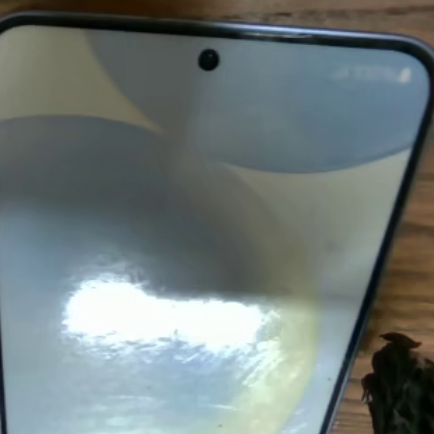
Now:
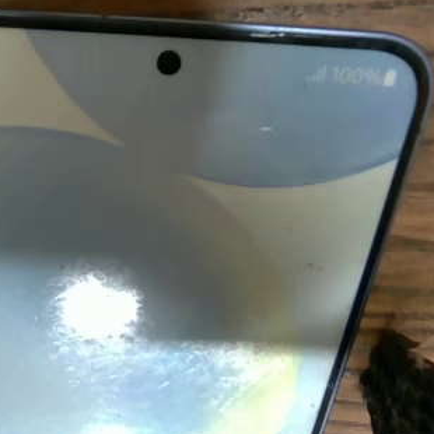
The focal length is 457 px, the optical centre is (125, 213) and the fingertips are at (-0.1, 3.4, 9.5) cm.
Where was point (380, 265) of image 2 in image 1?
[393, 248]
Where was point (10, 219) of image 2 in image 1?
[57, 200]
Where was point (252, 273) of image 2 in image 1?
[278, 253]
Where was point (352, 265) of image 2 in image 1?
[368, 247]
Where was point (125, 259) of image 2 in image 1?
[161, 237]
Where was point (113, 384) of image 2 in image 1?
[146, 356]
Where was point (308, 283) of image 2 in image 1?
[328, 263]
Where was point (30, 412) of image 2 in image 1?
[64, 383]
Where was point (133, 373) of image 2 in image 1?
[165, 345]
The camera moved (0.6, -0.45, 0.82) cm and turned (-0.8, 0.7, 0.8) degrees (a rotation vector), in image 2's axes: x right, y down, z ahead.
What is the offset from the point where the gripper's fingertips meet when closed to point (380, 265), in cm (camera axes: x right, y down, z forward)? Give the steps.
Same point in image 1: (393, 248)
Lens distortion: small
Without the rotation = (393, 248) rotated by (0.8, -0.7, -0.8) degrees = (386, 238)
Shift in y = 238 - 265 = -27 px
Pixels from centre = 238 - 213 = 25 px
Depth = (focal length * move down - pixels from centre * move ahead) / shift = (457 * (-0.45) - 25 * 0.82) / (-27) = (-205.65 - 20.5) / (-27) = -226.15 / (-27) = 8.4 cm
Right of the camera = (x - centre x) * depth / focal length = (380 - 125) * 8.4 / 457 = 4.7 cm
Down from the camera = (y - centre y) * depth / focal length = (265 - 213) * 8.4 / 457 = 1.0 cm
Offset = (right, down, depth) - fingertips = (4.7, 1.0, 8.4) - (-0.1, 3.4, 9.5) = (4.8, -2.4, -1.1) cm
Would closing now pinch that exact spot? no
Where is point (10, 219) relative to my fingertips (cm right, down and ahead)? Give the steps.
Same point in image 1: (57, 200)
Lens distortion: small
Without the rotation = (57, 200) rotated by (0.8, -0.7, -0.8) degrees = (51, 195)
Shift in x = 51 - 10 = 41 px
Pixels from centre = 51 - 125 = -74 px
Depth = (focal length * move right - pixels from centre * move ahead) / shift = (457 * 0.6 - (-74) * 0.82) / 41 = (274.2 - (-60.68)) / 41 = 334.88 / 41 = 8.2 cm
Right of the camera = (x - centre x) * depth / focal length = (10 - 125) * 8.2 / 457 = -2.1 cm
Down from the camera = (y - centre y) * depth / focal length = (219 - 213) * 8.2 / 457 = 0.1 cm
Offset = (right, down, depth) - fingertips = (-2.1, 0.1, 8.2) - (-0.1, 3.4, 9.5) = (-2.0, -3.3, -1.3) cm
Would closing now pinch that exact spot? no
